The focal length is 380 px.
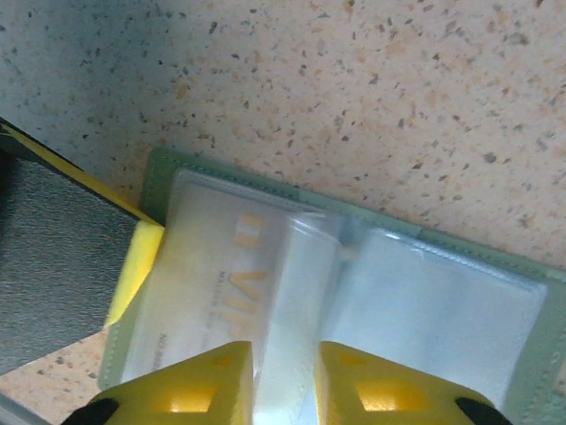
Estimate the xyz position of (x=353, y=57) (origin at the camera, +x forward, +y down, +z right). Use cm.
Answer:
(12.6, -5.2, 2.3)

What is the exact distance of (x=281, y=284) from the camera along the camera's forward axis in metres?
0.138

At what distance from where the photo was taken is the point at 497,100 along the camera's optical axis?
4.76 inches

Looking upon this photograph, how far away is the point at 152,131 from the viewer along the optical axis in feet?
0.463

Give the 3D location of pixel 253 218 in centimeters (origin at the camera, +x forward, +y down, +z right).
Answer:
(13.9, 0.2, -1.1)

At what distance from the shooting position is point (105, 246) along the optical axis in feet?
0.320

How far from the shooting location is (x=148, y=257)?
124 millimetres

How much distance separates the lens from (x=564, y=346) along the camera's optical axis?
0.128 meters

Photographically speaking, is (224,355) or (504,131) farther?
(504,131)

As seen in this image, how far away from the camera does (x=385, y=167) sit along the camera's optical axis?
13.0cm

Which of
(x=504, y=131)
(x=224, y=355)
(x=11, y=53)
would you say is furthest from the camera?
(x=11, y=53)

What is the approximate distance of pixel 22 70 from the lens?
0.146 meters

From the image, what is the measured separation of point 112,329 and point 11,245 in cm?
8.8

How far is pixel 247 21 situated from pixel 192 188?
0.062 meters

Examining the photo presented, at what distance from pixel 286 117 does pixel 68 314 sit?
9.1 centimetres

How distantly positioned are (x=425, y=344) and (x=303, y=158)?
0.077 metres

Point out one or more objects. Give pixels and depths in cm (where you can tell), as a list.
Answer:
- clear sleeve leaf (300, 275)
- tan-gold card (214, 297): 14.6 cm

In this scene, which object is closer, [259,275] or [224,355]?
[224,355]
